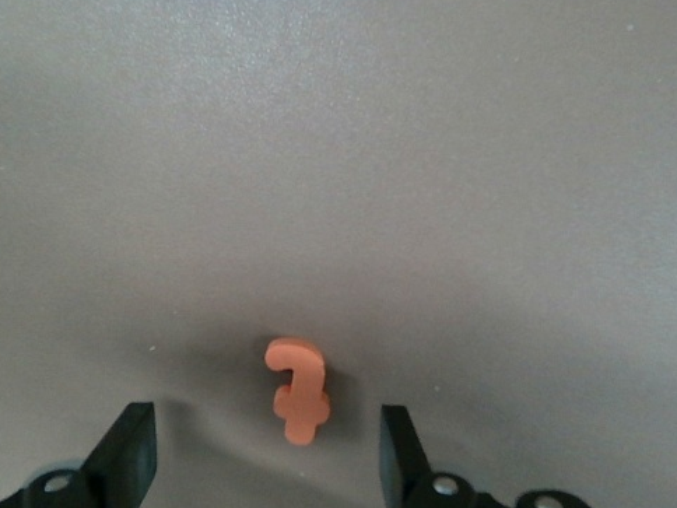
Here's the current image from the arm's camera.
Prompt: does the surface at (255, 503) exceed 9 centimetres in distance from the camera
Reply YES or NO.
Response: YES.

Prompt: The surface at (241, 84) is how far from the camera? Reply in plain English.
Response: The distance from the camera to the surface at (241, 84) is 15.8 centimetres.

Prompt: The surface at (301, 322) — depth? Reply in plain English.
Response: Along the camera's viewing axis, the surface at (301, 322) is 16.7 centimetres out.

